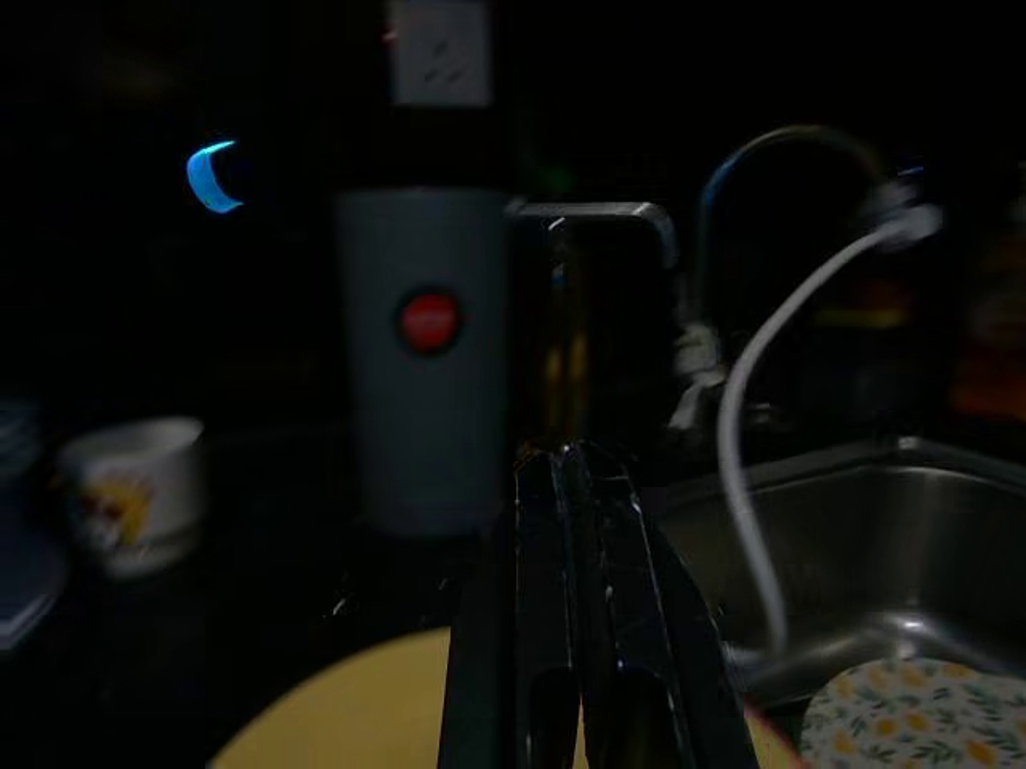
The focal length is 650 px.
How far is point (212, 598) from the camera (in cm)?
39.9
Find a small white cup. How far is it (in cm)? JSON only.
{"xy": [129, 491], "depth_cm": 39.8}
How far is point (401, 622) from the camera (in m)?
0.375
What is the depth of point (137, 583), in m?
0.412
